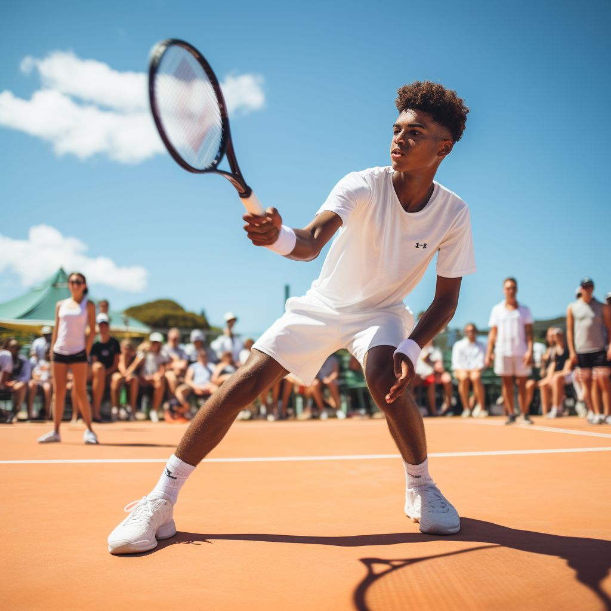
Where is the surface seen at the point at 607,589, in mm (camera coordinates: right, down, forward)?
(994, 937, 1795)

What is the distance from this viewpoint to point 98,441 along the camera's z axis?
19.7ft

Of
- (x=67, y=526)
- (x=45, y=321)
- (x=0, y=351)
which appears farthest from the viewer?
(x=45, y=321)

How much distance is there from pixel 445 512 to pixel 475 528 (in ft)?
0.67

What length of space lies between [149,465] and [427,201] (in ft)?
9.89

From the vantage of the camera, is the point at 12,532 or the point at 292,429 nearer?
the point at 12,532

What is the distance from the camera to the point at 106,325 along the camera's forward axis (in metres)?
9.27

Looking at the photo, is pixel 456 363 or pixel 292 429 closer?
pixel 292 429

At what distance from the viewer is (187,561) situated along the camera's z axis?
6.91 ft

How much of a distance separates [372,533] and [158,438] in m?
4.47

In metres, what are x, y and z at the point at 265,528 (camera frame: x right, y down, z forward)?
(-0.19, 1.05, 2.56)

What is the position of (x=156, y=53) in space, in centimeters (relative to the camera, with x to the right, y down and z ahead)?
(-55, -94, 202)

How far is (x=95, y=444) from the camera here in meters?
5.70

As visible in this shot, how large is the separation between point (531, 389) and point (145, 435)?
6646mm

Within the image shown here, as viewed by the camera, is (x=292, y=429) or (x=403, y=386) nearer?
(x=403, y=386)

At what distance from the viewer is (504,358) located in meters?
7.83

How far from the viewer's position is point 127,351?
1009 cm

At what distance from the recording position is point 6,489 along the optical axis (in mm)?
3354

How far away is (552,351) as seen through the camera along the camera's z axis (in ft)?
33.4

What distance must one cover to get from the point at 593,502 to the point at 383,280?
1.73 metres

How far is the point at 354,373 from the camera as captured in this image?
34.2ft

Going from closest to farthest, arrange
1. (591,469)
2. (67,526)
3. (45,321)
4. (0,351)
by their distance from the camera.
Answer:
(67,526) < (591,469) < (0,351) < (45,321)

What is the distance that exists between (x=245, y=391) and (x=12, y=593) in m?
1.10
